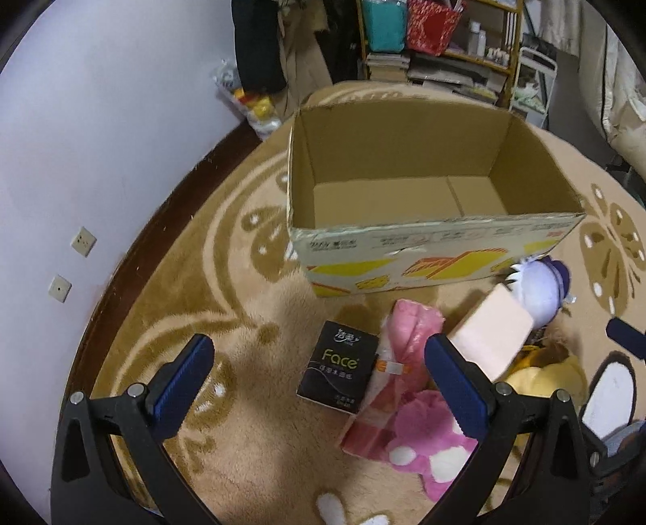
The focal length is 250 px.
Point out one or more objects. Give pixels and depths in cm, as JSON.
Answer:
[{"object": "black tissue pack", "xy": [339, 368], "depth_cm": 17.3}]

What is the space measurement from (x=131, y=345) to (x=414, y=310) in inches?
12.76

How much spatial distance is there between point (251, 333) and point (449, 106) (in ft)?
0.98

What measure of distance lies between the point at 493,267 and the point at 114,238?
3.696ft

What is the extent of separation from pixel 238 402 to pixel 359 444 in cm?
11.0

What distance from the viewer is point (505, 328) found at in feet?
0.47

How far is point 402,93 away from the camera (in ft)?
1.40

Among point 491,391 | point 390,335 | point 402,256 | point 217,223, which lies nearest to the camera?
point 491,391

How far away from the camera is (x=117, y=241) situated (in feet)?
2.48

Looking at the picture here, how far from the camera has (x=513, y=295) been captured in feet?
0.57

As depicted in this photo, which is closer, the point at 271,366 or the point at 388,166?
the point at 271,366

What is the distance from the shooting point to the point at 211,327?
0.785ft

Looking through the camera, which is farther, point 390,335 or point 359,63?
point 359,63

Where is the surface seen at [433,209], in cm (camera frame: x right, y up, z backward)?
(12.6, 6.1, -25.3)

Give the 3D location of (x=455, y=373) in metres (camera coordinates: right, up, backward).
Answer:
(0.050, -0.040, -0.075)

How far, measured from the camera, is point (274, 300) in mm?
240

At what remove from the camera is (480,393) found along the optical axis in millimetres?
60

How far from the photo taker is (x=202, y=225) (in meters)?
0.31
